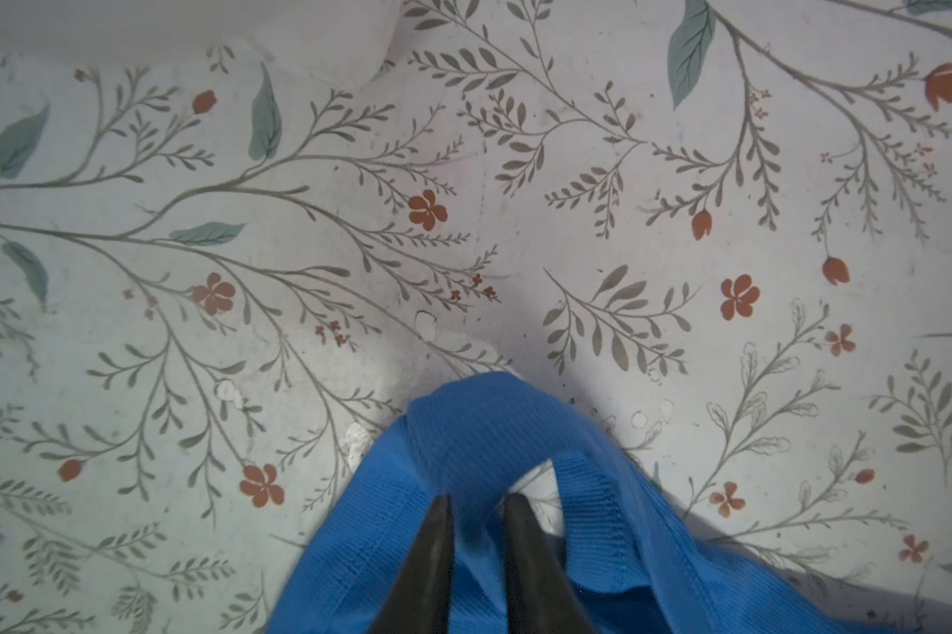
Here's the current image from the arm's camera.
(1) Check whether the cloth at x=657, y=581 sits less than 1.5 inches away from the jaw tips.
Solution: No.
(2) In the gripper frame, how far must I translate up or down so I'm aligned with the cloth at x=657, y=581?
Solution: 1.8 inches down.
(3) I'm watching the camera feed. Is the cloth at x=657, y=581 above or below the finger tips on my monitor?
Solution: Below.
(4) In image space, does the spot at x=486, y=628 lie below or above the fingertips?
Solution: Below.
